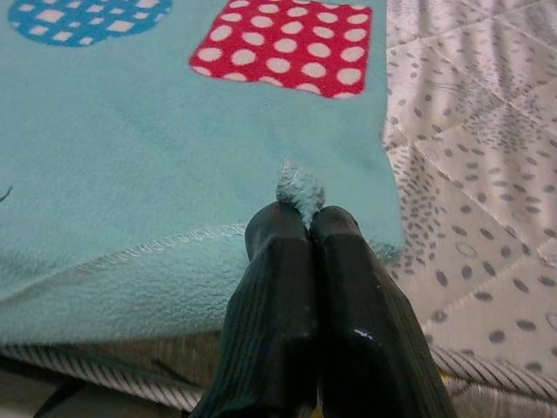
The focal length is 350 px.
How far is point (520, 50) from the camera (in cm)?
31.7
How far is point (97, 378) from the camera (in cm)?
18.1
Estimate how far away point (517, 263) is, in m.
0.191
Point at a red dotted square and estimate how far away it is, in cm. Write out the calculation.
Position in the image: (291, 43)
Opposite edges: (205, 37), (367, 54)
Span in pixels = sqrt((367 - 205)**2 + (54 - 37)**2) = 163 px
Actual span ~ 13.4 cm
Depth = focal length * actual span / span in pixels = 350 * 13.4 / 163 = 28.8 cm
